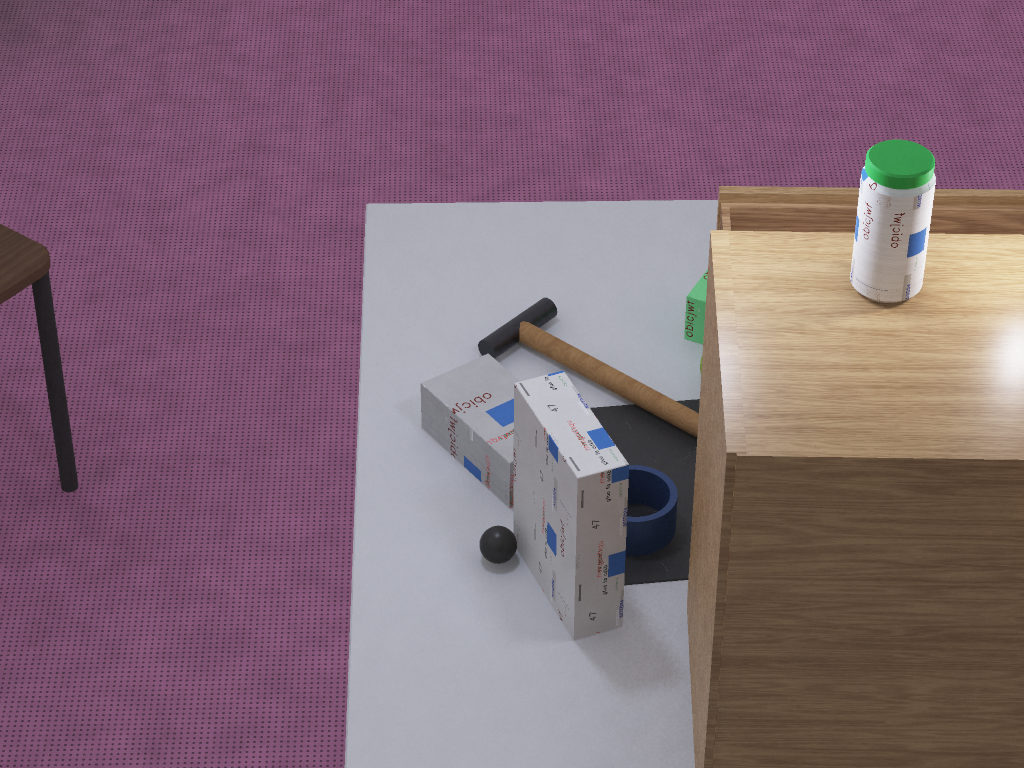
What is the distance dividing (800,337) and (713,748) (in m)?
0.389

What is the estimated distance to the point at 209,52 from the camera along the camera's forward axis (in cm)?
512.0

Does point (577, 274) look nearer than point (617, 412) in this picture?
No

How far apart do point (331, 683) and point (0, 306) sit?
112.3 centimetres

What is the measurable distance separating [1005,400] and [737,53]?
3.082 meters

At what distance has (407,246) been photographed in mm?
3101

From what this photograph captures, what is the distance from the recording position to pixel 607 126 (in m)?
4.909

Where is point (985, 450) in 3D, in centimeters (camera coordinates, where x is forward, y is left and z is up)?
(206.7, -38.8, -5.5)

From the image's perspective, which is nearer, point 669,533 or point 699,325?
point 669,533

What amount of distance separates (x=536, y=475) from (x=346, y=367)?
1801 millimetres

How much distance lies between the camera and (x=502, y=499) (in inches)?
107.37

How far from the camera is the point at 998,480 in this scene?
2072 millimetres

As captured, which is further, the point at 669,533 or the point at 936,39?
the point at 936,39

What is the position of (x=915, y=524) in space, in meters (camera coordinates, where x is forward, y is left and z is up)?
(2.104, -0.337, -0.117)

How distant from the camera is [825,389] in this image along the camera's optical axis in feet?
6.983

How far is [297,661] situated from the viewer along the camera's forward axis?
3764 mm

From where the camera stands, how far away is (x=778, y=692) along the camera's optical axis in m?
2.231
